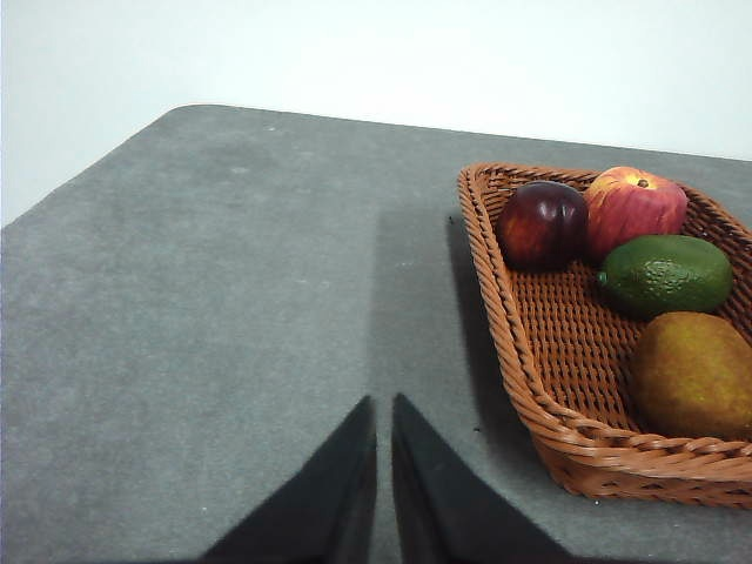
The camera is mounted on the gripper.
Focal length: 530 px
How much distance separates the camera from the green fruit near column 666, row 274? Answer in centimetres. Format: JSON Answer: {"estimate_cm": 32.4}
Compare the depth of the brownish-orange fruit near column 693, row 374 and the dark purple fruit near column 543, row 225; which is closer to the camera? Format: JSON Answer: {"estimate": "brownish-orange fruit"}
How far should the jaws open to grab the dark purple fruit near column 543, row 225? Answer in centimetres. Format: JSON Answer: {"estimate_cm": 6.0}
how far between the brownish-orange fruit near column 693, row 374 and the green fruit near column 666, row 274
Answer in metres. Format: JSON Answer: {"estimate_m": 0.099}
